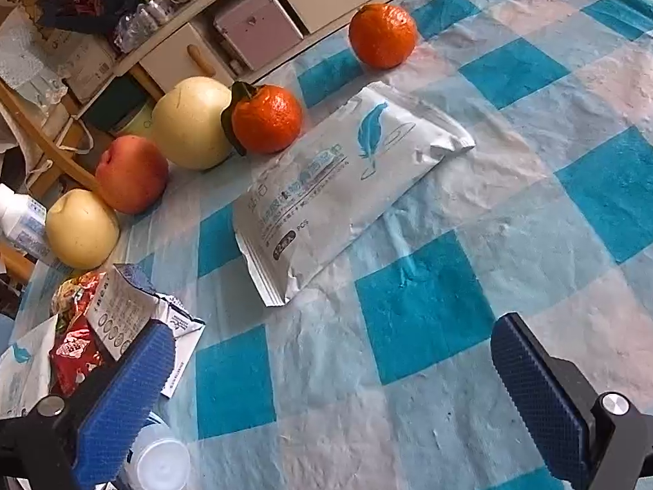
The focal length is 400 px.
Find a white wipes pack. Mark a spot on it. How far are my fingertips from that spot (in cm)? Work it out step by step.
Where the fingertips would meet: at (334, 318), depth ≈ 12.9 cm
White wipes pack: at (335, 180), depth ≈ 21.3 cm
Forward = object depth − fingertip depth = 21.3 − 12.9 = 8.4 cm
Right of the fingertips ≈ 0.1 cm
Down from the fingertips ≈ -5.2 cm
Total distance = √(forward² + right² + down²) = √(8.4² + 0.1² + (-5.2)²) = 9.9 cm
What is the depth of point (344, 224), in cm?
20.0
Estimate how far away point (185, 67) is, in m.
1.263
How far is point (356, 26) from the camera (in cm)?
27.3
